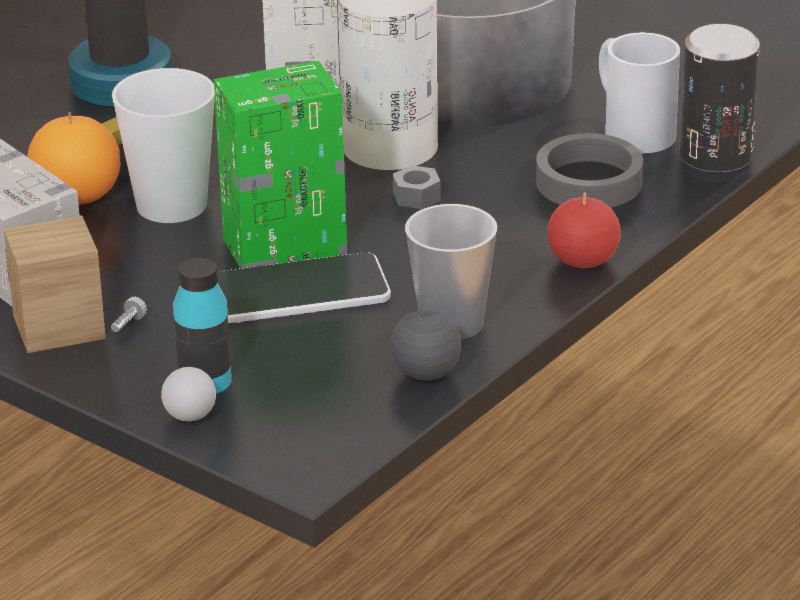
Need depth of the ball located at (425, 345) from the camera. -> 7.0 feet
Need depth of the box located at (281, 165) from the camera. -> 7.4 feet
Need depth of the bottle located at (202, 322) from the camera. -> 6.9 feet
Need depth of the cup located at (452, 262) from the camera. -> 7.1 feet
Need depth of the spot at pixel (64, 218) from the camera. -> 7.4 feet
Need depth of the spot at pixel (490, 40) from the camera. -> 8.1 feet
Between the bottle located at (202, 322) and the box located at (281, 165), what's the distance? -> 0.7 feet
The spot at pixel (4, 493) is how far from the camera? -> 11.4 feet
